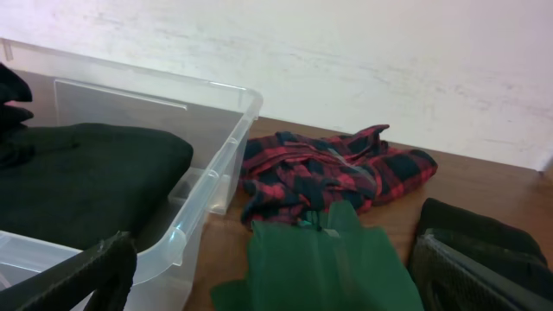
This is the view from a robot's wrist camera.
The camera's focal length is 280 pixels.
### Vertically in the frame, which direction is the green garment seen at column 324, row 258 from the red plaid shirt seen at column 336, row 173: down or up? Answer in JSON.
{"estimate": "down"}

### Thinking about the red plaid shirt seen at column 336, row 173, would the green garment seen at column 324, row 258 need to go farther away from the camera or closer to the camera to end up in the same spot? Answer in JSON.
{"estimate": "farther"}

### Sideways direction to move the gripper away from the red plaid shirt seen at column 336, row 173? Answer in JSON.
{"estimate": "left"}

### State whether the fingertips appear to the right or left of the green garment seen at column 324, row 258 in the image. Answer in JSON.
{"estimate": "left"}

